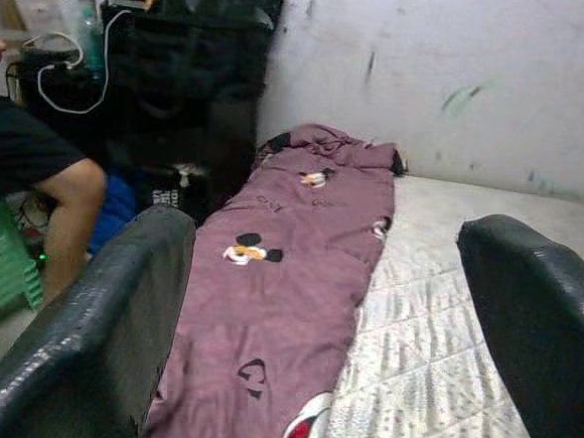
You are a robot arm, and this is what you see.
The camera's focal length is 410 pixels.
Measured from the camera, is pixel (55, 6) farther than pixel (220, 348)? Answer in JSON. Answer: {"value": true}
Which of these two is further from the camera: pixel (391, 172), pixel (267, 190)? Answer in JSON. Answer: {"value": "pixel (391, 172)"}
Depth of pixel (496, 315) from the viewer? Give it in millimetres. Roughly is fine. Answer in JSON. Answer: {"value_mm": 88}
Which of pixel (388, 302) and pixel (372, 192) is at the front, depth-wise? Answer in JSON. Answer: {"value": "pixel (388, 302)"}
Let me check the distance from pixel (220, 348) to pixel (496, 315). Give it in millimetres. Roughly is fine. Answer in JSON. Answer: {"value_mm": 549}
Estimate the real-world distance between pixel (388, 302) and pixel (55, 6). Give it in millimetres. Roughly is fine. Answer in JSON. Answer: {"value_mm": 1394}
